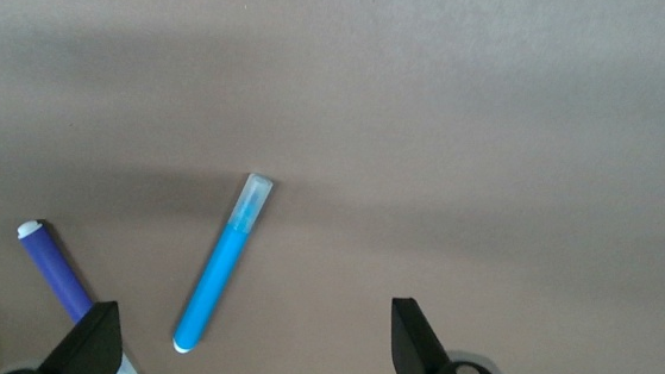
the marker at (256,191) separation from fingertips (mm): 124
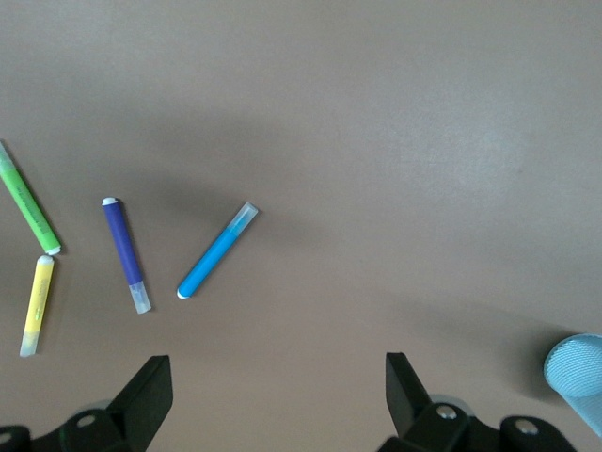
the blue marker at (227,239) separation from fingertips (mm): 236
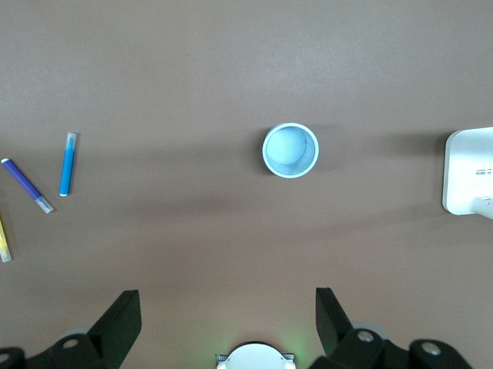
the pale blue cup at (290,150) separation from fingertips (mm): 440
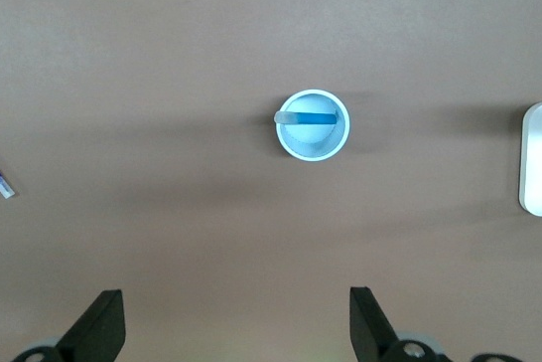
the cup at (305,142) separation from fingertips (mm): 424
